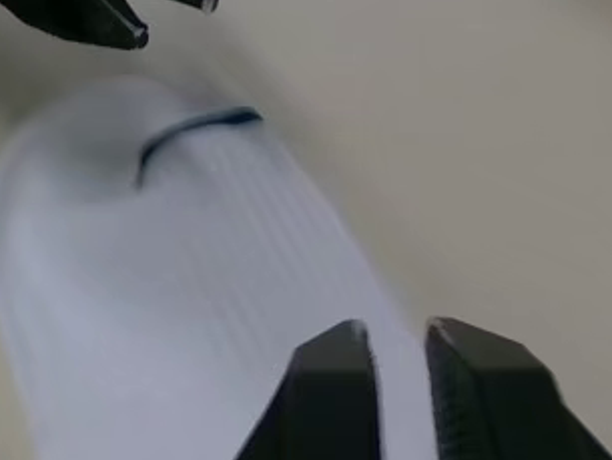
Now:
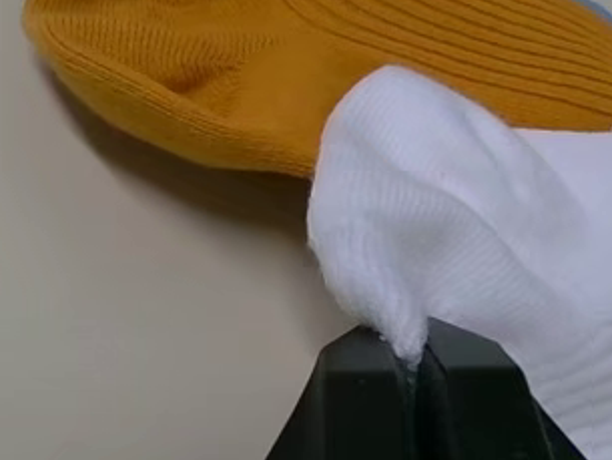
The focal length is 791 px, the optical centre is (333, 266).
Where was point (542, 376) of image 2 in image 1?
out of view
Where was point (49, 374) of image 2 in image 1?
out of view
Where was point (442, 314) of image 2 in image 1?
out of view
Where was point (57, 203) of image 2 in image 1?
out of view
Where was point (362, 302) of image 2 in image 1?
out of view
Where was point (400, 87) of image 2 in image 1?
out of view
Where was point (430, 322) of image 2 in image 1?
out of view
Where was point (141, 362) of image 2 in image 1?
out of view
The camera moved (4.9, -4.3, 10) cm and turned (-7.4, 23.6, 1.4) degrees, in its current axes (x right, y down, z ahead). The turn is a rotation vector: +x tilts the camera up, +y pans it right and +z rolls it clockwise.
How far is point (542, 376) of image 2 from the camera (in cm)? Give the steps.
Match in image 1: out of view, so can't triangulate
Depth by eye: about 11.2 cm
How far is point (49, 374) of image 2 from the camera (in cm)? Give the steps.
Match in image 1: out of view, so can't triangulate
Depth by eye: about 10.1 cm
